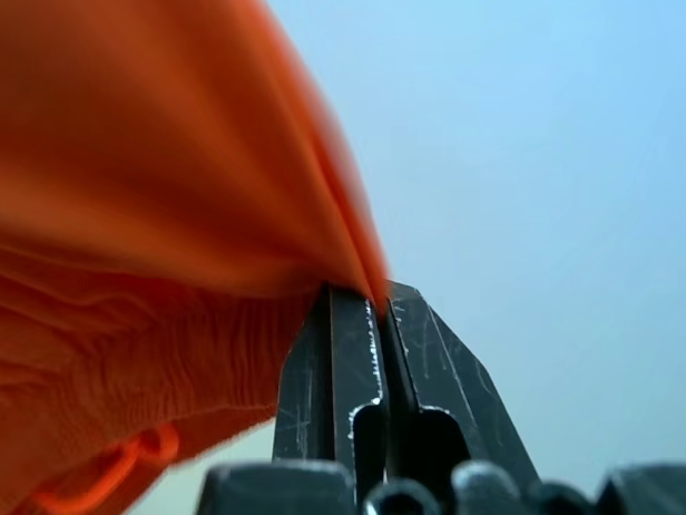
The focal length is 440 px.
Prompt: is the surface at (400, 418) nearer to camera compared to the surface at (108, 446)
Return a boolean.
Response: True

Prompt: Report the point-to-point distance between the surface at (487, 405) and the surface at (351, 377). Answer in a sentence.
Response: It comes to 2 centimetres.

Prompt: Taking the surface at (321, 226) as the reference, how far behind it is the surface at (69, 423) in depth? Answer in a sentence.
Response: The surface at (69, 423) sits 4 centimetres further back.

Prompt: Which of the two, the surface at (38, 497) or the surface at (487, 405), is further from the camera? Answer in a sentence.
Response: That would be the surface at (38, 497).

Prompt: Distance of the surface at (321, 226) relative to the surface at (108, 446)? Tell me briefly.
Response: Around 10 centimetres.

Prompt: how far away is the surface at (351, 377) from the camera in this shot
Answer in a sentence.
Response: It's 6 centimetres away.

